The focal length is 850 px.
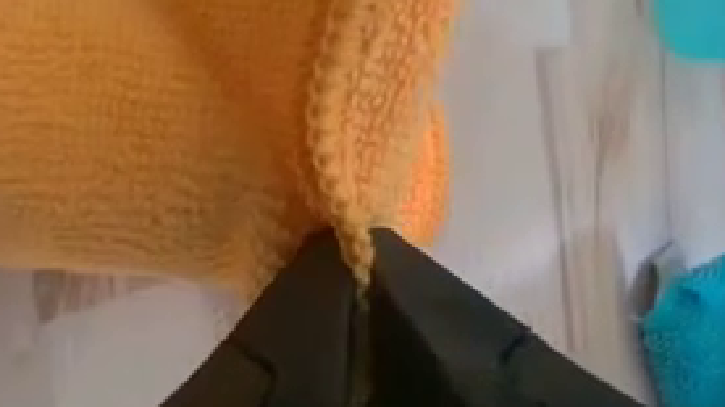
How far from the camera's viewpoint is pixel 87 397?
0.142m

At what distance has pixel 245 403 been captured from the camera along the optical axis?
0.064 m

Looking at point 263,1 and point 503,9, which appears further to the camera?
point 503,9

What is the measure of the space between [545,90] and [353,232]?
0.155 meters

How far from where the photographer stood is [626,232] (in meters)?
0.282

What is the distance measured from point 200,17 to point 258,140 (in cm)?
2.1

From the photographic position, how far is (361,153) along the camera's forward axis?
0.363ft

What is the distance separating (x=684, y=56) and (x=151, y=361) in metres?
0.218

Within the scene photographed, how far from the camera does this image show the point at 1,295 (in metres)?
0.130

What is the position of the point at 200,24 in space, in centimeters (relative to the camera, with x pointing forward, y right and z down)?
(12.1, -2.4, -2.6)

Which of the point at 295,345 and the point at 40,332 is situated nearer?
the point at 295,345

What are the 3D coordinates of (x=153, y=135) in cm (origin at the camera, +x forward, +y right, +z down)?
(11.8, -3.0, -1.0)

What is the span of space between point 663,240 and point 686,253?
0.019 meters

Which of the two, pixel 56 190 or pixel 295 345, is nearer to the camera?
pixel 295 345

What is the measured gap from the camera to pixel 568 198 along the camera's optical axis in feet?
0.835

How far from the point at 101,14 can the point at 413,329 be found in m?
0.070

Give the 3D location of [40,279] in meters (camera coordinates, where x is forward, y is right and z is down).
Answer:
(0.134, -0.052, 0.012)

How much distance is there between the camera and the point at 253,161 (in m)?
0.118

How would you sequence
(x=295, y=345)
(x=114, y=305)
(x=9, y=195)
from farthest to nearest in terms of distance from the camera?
(x=114, y=305)
(x=9, y=195)
(x=295, y=345)

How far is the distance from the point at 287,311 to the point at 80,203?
0.162 feet

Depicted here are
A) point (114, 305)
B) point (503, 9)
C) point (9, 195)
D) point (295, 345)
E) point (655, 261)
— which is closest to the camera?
point (295, 345)

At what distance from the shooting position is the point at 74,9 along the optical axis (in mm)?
118

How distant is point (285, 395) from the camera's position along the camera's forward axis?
0.066 metres
